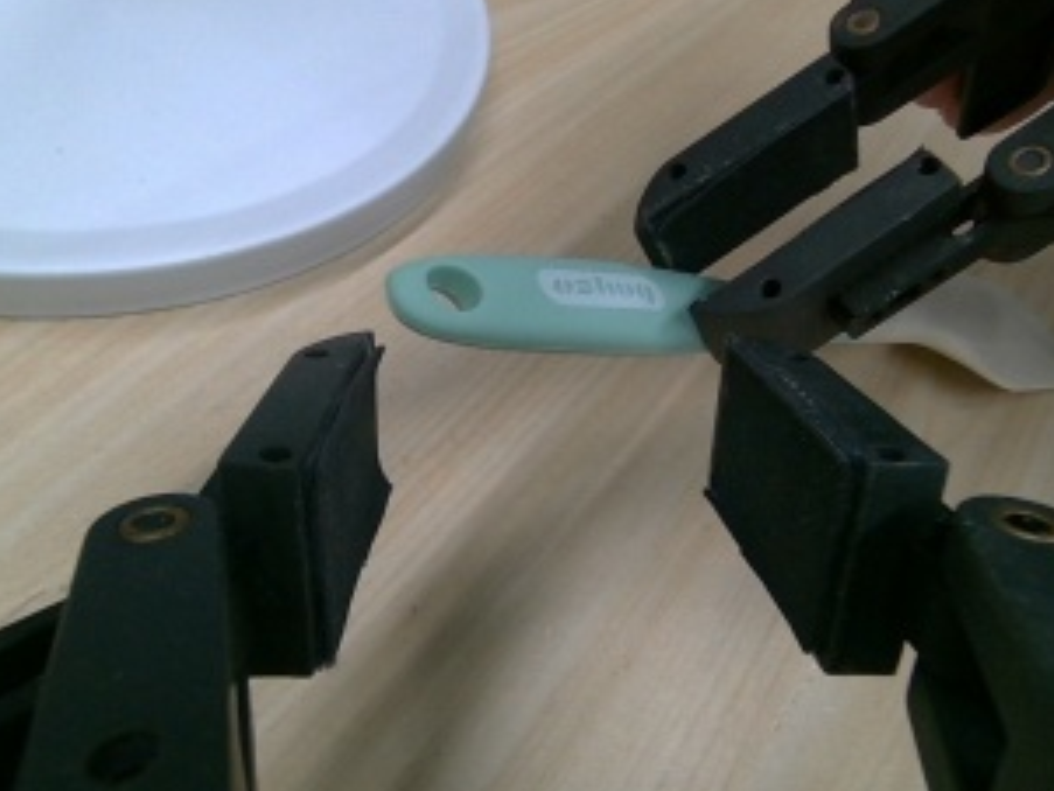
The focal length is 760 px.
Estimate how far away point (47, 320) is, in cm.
14.5
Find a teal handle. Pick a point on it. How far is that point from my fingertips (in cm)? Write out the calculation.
Where the fingertips would meet: pixel (568, 409), depth ≈ 11.2 cm
Teal handle: pixel (523, 302), depth ≈ 10.6 cm
Ahead = object depth - fingertip depth = 10.6 - 11.2 = -0.6 cm
Right of the fingertips ≈ -0.7 cm
Down from the fingertips ≈ -1.5 cm
Straight-line distance = √(ahead² + right² + down²) = √((-0.6)² + (-0.7)² + (-1.5)²) = 1.8 cm
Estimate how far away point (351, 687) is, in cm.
12.3
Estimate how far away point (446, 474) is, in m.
0.148
